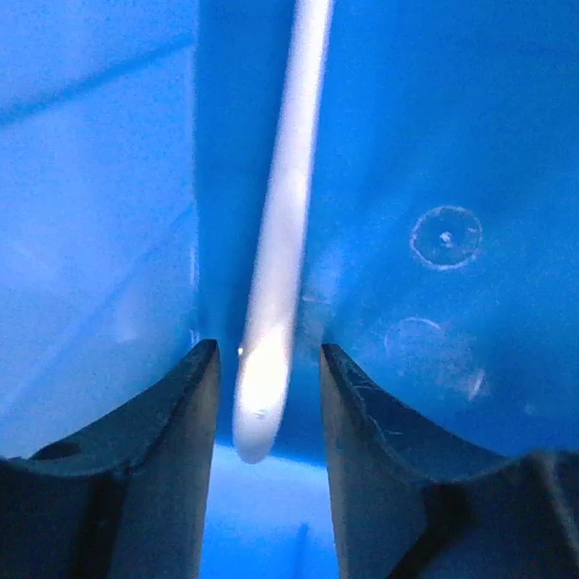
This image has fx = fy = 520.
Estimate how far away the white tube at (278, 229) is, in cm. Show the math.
Actual span ≈ 1.2 cm
Endpoints: (261, 227), (305, 233)
Span in the image = sqrt((305 - 261)^2 + (233 - 227)^2) = 44 px
Distance from the camera = focal length * actual span / span in the image = 520 * 1.2 / 44 = 14.2 cm
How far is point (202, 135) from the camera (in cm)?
13.1
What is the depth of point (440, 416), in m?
0.163
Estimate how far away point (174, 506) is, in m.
0.086
